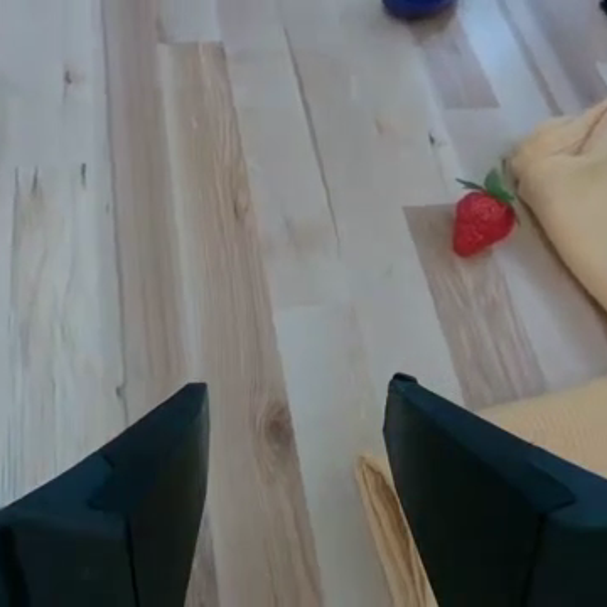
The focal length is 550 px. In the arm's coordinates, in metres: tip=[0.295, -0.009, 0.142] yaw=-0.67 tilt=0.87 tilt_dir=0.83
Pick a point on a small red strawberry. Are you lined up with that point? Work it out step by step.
Small red strawberry: pixel (479, 220)
Where the gripper would land, going straight down: (243, 522)
Error right in the picture ≈ 0.125 m
Error up in the picture ≈ 0.148 m
Picture right, in the arm's axes = (cos(yaw), sin(yaw)) = (cos(-0.67), sin(-0.67)) = (0.784, -0.621)
Picture up, in the arm's axes = (-sin(yaw), cos(yaw)) = (0.621, 0.784)
Move = error right · picture right + error up · picture up = 0.125 · (0.784, -0.621) + 0.148 · (0.621, 0.784) = (0.190, 0.038) m
Goal = tip + move = (0.295, -0.009) + (0.190, 0.038) = (0.485, 0.029) m
Length of the move = √(0.190² + 0.038²) = 0.194 m
Lined up (within 0.02 m)? 0.194 ≥ 0.02, so no
